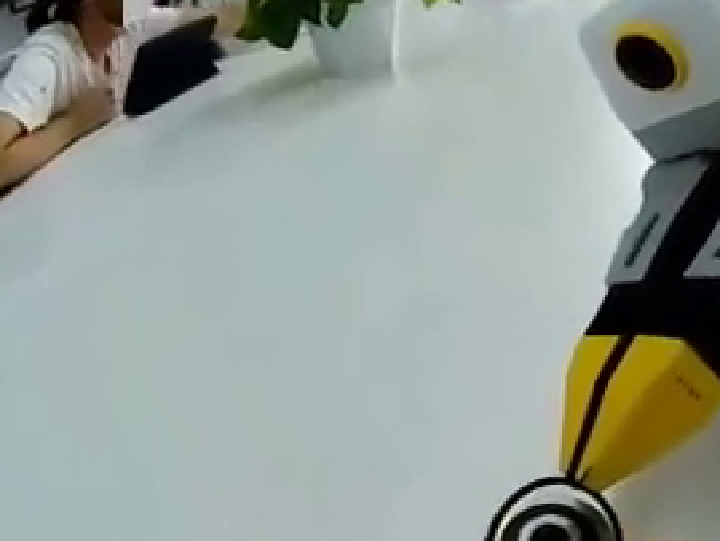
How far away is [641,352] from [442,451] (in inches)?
4.05

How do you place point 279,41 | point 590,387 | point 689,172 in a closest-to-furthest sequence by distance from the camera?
point 590,387 → point 689,172 → point 279,41

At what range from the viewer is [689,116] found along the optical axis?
0.166 m

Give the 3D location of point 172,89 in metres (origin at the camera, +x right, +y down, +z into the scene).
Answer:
(-0.372, -0.331, 1.000)

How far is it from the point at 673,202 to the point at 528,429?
108mm

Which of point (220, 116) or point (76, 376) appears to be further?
point (220, 116)

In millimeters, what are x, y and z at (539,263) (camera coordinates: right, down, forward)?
(101, -4, 311)

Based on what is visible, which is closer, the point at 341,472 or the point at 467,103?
the point at 341,472

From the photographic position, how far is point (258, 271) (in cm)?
37.9

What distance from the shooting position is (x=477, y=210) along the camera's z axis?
1.250 feet

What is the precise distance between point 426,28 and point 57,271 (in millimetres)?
849

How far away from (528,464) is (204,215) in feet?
1.200

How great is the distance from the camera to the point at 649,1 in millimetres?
150

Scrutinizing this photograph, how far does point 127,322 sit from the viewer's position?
36.9 centimetres

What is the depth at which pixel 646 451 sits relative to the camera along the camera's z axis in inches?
5.37

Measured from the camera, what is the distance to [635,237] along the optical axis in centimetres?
18.9

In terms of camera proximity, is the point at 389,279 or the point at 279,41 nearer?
the point at 389,279

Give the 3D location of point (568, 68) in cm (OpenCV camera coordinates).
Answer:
(25.0, -26.2, 65.3)

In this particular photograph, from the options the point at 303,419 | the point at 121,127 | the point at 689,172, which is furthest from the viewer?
the point at 121,127

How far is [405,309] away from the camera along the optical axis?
0.306 m

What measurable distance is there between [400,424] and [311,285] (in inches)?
5.15

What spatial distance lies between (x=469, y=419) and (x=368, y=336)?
0.081 meters

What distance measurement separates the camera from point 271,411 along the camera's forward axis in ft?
0.871
